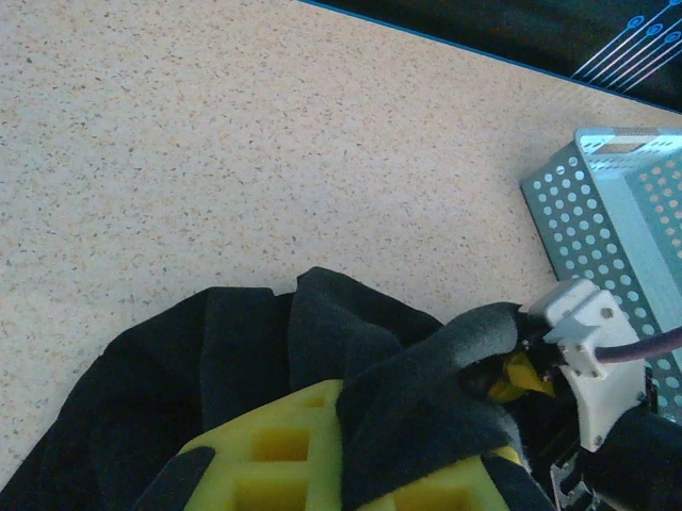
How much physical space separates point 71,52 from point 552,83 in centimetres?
55.0

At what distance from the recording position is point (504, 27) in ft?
1.660

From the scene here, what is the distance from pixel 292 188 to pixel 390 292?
11.9cm

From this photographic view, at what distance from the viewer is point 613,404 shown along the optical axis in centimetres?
21.3

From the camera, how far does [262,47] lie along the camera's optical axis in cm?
38.7

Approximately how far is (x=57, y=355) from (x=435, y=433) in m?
0.260

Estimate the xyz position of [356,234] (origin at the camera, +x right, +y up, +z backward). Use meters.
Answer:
(0.013, 0.017, -0.356)

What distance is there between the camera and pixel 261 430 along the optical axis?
0.070 meters

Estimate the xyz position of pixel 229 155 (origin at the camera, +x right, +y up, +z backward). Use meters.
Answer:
(-0.090, 0.080, -0.336)

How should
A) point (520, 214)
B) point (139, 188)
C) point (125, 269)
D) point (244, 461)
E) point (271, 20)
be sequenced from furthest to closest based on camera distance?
point (520, 214)
point (271, 20)
point (139, 188)
point (125, 269)
point (244, 461)

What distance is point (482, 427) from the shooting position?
2.72 inches

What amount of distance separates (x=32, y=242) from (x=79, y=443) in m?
0.131

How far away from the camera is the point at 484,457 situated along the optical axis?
0.062m

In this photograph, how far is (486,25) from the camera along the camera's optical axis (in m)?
0.503

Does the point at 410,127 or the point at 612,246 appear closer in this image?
the point at 612,246

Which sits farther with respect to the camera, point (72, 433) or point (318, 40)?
point (318, 40)

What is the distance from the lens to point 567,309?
0.210m
